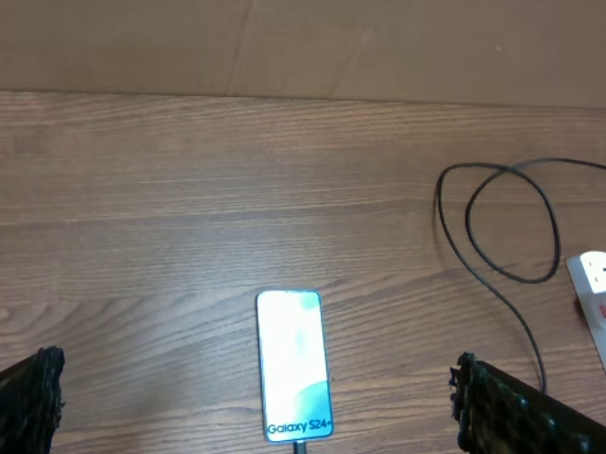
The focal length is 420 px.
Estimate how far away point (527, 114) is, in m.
0.675
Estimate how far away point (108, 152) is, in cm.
48.9
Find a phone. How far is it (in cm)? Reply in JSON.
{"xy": [290, 324], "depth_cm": 47.0}
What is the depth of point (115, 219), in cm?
46.8
